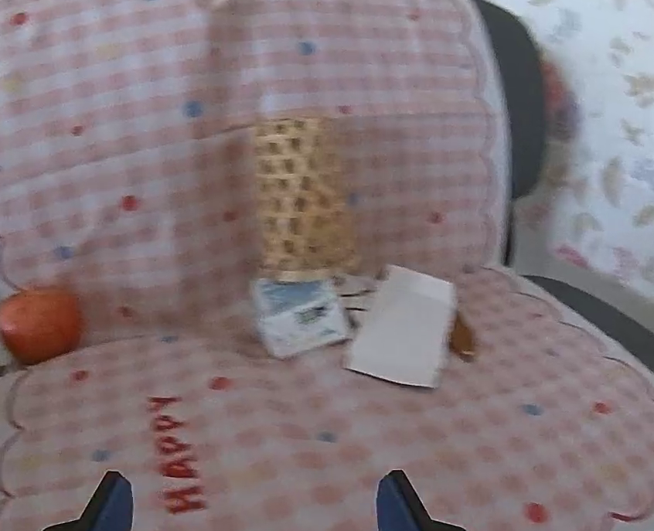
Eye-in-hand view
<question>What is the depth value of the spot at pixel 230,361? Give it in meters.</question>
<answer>0.362 m</answer>
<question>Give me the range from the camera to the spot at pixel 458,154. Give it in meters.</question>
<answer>0.523 m</answer>
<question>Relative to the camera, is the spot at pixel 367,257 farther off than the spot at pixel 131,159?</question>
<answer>Yes</answer>
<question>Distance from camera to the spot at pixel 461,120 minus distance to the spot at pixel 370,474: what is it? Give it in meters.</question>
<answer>0.253 m</answer>
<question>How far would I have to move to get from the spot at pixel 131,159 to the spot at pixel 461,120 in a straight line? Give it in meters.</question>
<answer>0.351 m</answer>
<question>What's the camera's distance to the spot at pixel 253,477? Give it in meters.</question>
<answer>0.254 m</answer>
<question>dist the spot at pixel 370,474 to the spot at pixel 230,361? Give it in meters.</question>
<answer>0.152 m</answer>
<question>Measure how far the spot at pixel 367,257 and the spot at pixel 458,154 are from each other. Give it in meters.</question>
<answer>0.161 m</answer>
